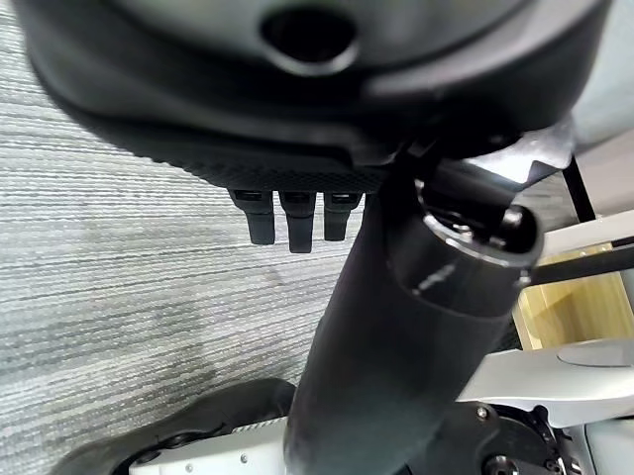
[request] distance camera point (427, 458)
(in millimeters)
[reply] 135 mm.
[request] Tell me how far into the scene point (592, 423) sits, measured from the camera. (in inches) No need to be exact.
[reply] 5 in.
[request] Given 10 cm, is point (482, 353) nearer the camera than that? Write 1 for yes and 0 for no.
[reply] 1
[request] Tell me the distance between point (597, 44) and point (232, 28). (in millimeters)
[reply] 57 mm.
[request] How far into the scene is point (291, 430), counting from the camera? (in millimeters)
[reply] 109 mm.
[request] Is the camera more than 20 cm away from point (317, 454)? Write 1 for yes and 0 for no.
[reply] 0
